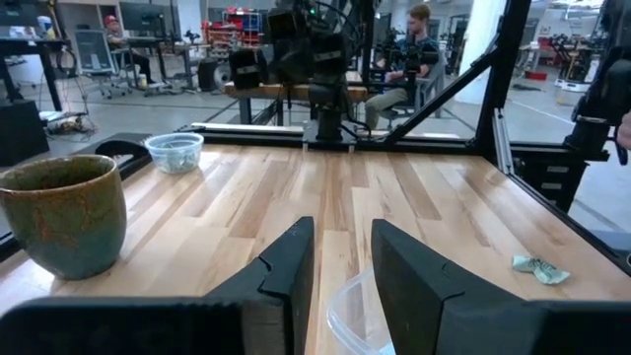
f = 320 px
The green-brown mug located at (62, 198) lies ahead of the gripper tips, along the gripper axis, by 16.4 cm.
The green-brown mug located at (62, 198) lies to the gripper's left.
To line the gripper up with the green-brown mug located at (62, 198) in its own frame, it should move 24.0 cm left and 5.7 cm down.
